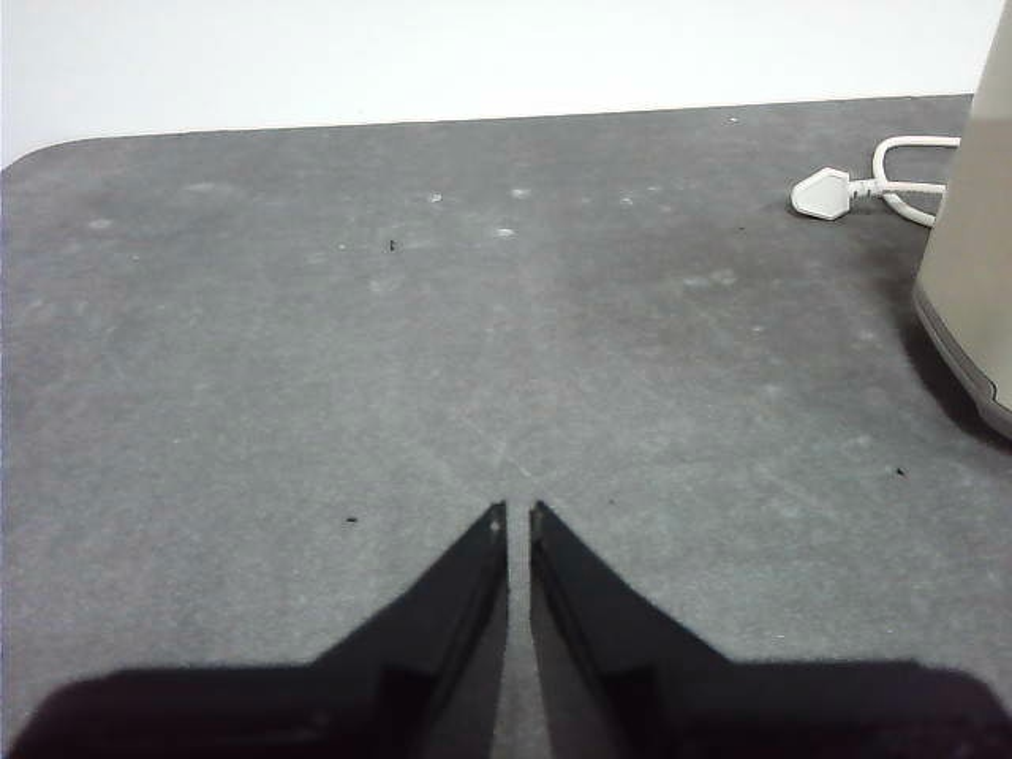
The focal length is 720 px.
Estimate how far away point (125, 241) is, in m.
0.49
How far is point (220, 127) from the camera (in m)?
0.69
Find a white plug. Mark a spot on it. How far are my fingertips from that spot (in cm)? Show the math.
Where the fingertips would meet: at (517, 525), depth: about 13.3 cm
White plug: at (827, 193), depth: about 49.0 cm
Forward = object depth - fingertip depth = 49.0 - 13.3 = 35.7 cm
Right of the fingertips: about 21.0 cm
Down from the fingertips: about -15.4 cm
Straight-line distance = sqrt(forward^2 + right^2 + down^2) = sqrt(35.7^2 + 21.0^2 + (-15.4)^2) = 44.2 cm
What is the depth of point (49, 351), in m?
0.38
